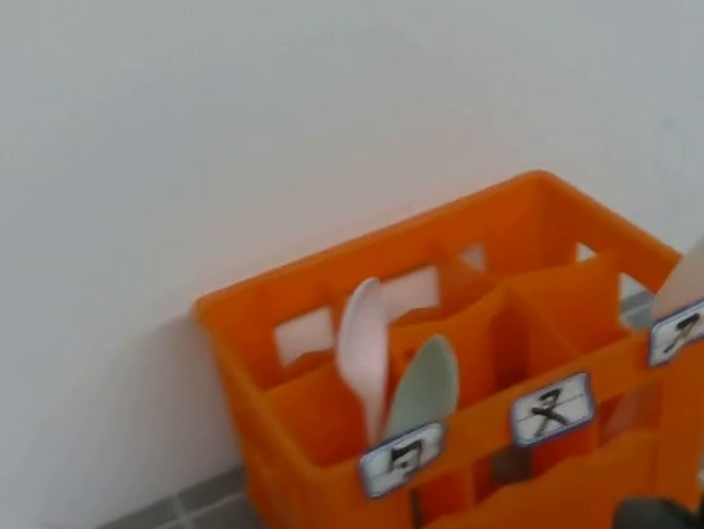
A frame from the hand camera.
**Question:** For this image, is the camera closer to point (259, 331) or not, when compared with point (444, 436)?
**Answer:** no

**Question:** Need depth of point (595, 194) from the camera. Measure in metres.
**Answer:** about 0.599 m

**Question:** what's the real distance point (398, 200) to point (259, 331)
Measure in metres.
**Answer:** about 0.106 m

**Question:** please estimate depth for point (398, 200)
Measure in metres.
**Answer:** about 0.540 m

